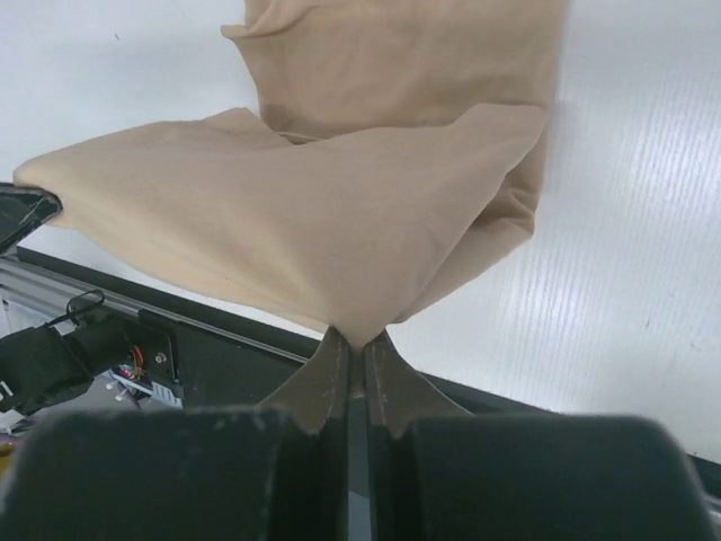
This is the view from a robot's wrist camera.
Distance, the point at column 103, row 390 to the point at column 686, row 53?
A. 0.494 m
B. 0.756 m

B

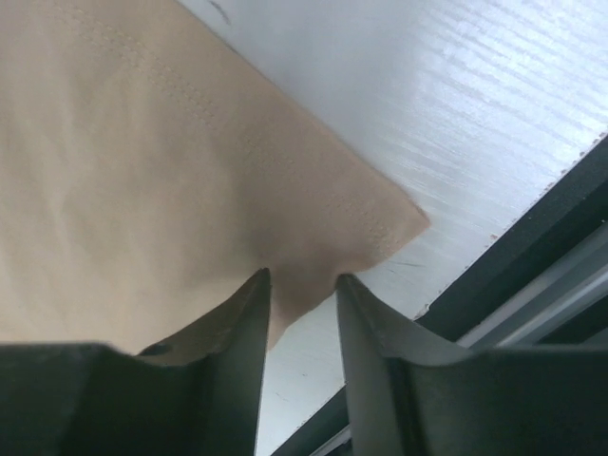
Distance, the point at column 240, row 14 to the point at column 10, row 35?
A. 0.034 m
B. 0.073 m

B

